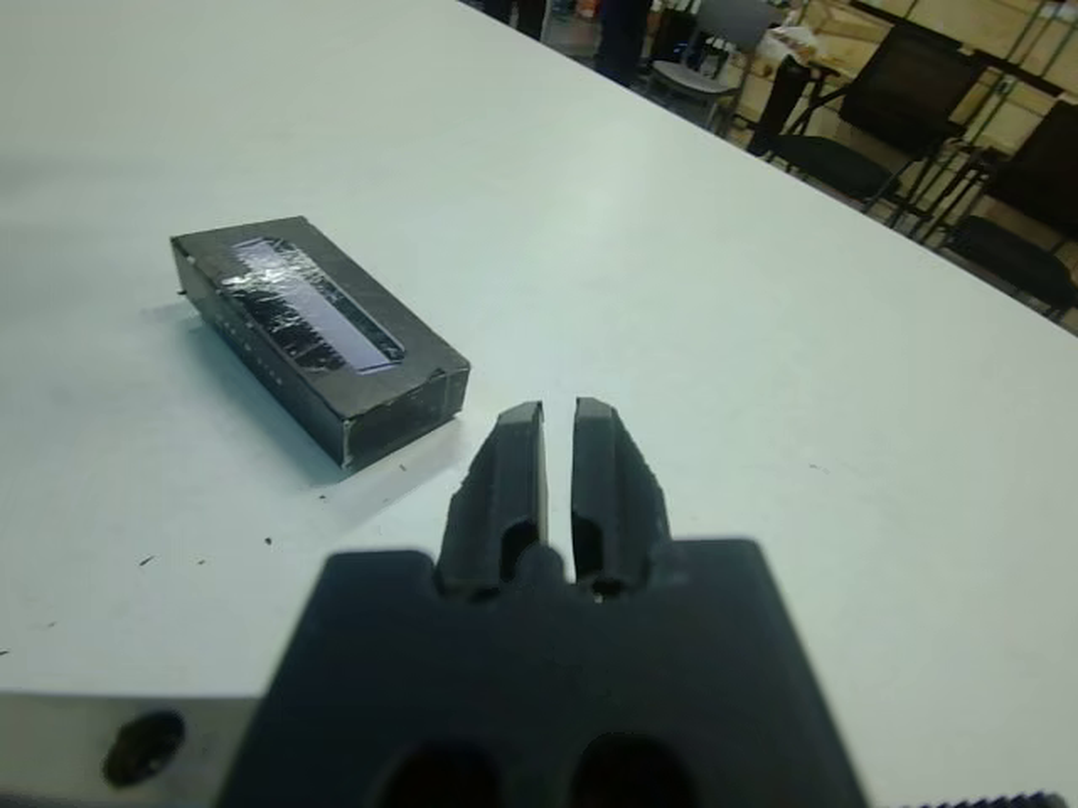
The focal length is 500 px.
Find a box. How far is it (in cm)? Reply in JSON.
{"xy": [357, 369], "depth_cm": 17.6}
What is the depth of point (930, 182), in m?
1.993
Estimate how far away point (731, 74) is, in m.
2.368
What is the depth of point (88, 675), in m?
0.118
